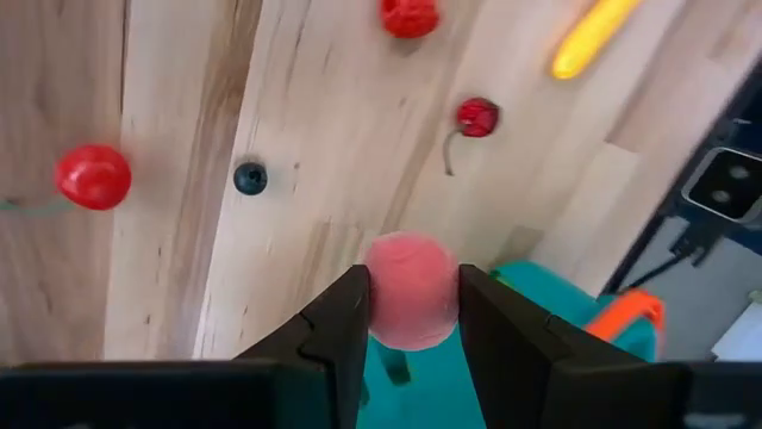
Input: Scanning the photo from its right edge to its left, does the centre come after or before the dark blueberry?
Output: before
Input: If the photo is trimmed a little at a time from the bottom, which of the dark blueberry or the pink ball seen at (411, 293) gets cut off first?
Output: the pink ball
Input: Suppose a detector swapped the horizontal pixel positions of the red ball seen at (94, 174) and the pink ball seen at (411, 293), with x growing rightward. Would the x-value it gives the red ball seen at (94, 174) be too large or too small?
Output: too large
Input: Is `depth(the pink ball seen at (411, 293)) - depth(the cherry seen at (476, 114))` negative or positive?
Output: negative
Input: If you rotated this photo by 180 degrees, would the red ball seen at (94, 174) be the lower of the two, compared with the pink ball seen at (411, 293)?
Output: yes
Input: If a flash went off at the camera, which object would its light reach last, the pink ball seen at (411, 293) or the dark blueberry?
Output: the dark blueberry
